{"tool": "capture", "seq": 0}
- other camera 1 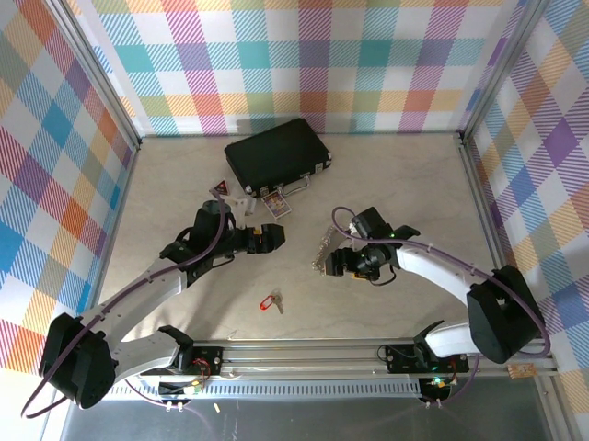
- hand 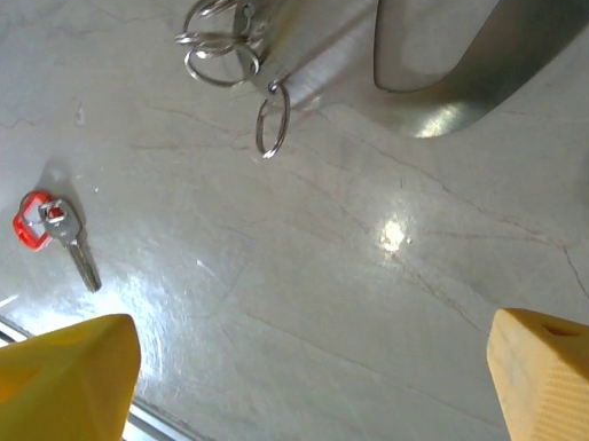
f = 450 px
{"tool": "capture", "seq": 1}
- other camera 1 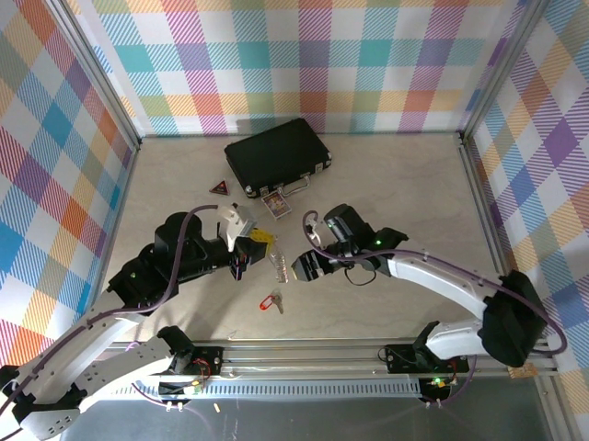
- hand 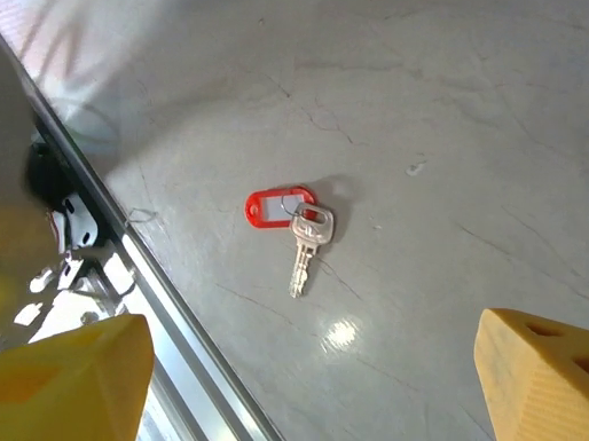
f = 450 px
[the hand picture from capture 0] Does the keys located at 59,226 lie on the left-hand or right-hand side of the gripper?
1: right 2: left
2: left
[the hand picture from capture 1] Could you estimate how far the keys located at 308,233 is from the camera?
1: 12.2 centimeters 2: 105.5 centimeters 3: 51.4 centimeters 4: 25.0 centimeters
4: 25.0 centimeters
